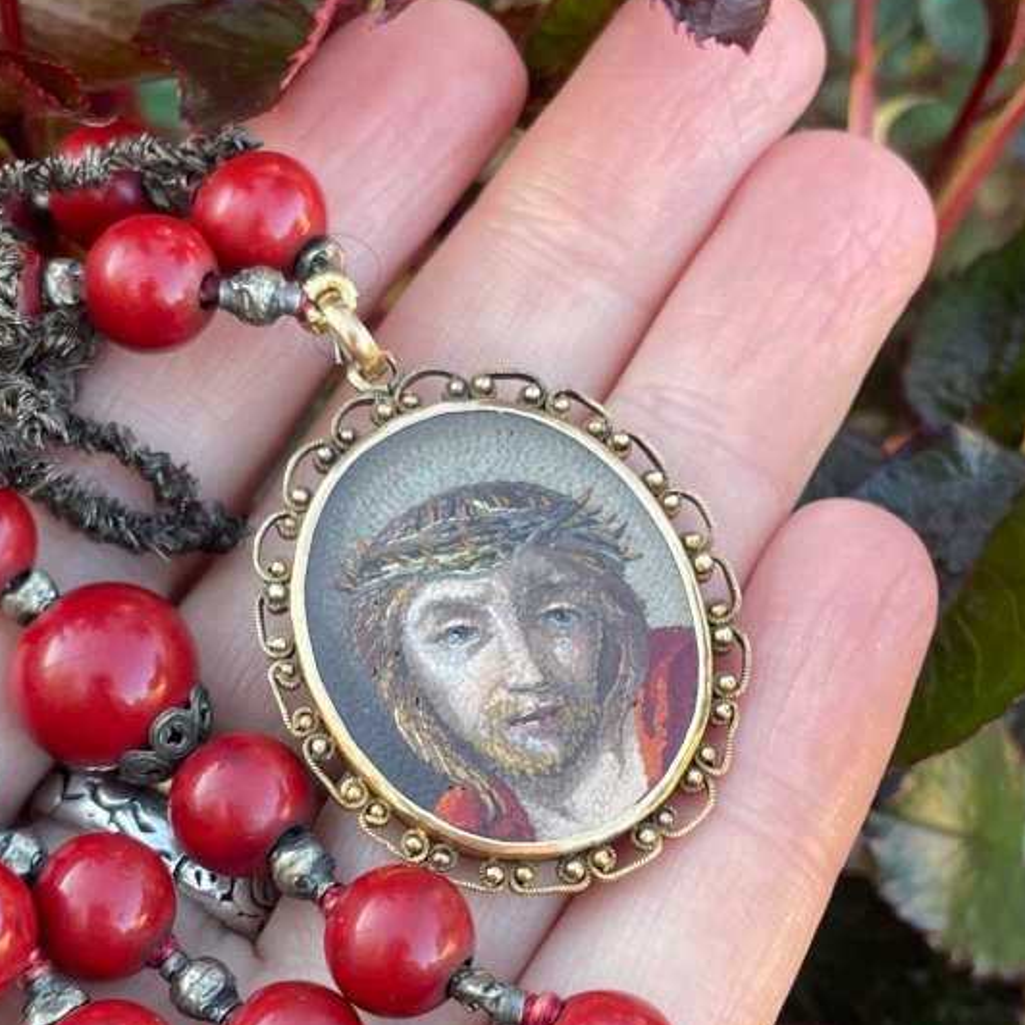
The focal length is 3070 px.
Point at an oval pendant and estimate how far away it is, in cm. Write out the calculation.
Position in the image: (499, 629)
Edges: (355, 397), (642, 860)
Size in the image = √((642 − 355)² + (860 − 397)²) = 545 px
Physical size ≈ 4.7 cm
Distance from the camera = focal length × physical size / size in the image = 3070 × 4.7 / 545 = 26.5 cm
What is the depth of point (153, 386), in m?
0.281
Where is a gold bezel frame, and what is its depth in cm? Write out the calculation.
Position in the image: (372, 783)
Edges: (343, 407), (650, 856)
Size in the image = √((650 − 343)² + (856 − 407)²) = 544 px
Physical size ≈ 4.7 cm
Distance from the camera = focal length × physical size / size in the image = 3070 × 4.7 / 544 = 26.5 cm
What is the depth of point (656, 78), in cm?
28.4
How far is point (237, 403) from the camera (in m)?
0.283
